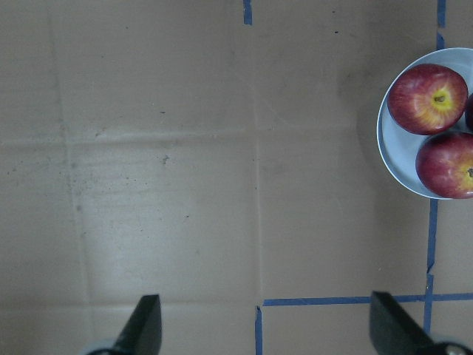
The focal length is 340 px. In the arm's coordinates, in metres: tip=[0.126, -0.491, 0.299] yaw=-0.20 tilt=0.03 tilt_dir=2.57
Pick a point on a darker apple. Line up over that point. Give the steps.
Darker apple: pixel (427, 97)
Going straight down, the gripper lands at: (254, 200)
Gap right in the image ≈ 0.183 m
Gap up in the image ≈ 0.119 m
Image right, in the arm's axes = (cos(yaw), sin(yaw)) = (cos(-0.20), sin(-0.20)) = (0.980, -0.199)
Image up, in the arm's axes = (-sin(yaw), cos(yaw)) = (0.199, 0.980)
Move = gap right · image right + gap up · image up = 0.183 · (0.980, -0.199) + 0.119 · (0.199, 0.980) = (0.203, 0.080) m
Goal = tip + move = (0.126, -0.491) + (0.203, 0.080) = (0.329, -0.411) m
Distance to move = √(0.203² + 0.080²) = 0.218 m
Lined up before the move (within 0.02 m)? 0.218 ≥ 0.02, so no
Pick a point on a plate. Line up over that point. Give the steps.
Plate: pixel (397, 144)
Going straight down, the gripper lands at: (254, 200)
Gap right in the image ≈ 0.180 m
Gap up in the image ≈ 0.070 m
Image right, in the arm's axes = (cos(yaw), sin(yaw)) = (cos(-0.20), sin(-0.20)) = (0.980, -0.199)
Image up, in the arm's axes = (-sin(yaw), cos(yaw)) = (0.199, 0.980)
Move = gap right · image right + gap up · image up = 0.180 · (0.980, -0.199) + 0.070 · (0.199, 0.980) = (0.190, 0.033) m
Goal = tip + move = (0.126, -0.491) + (0.190, 0.033) = (0.316, -0.458) m
Distance to move = √(0.190² + 0.033²) = 0.193 m
Lined up before the move (within 0.02 m)? 0.193 ≥ 0.02, so no
